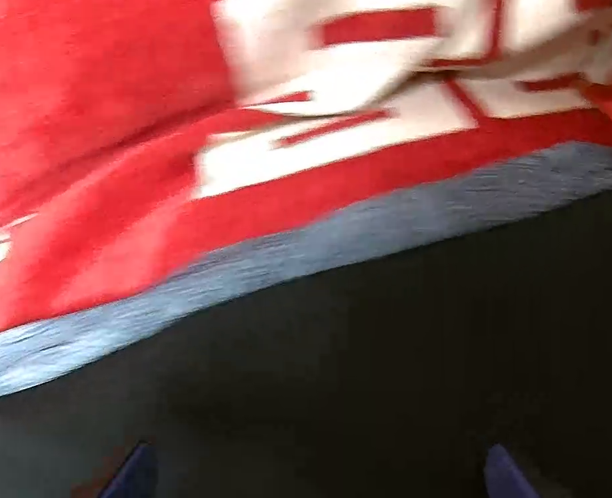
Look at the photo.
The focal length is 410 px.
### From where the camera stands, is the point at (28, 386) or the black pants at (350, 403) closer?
the black pants at (350, 403)

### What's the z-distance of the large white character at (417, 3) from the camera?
approximately 204mm

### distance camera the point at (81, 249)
approximately 207mm

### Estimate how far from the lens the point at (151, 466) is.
approximately 101mm

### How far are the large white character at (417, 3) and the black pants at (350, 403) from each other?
approximately 217mm

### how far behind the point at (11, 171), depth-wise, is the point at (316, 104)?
approximately 54mm

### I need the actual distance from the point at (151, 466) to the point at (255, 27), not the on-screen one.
approximately 208mm

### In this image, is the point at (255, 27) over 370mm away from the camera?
no

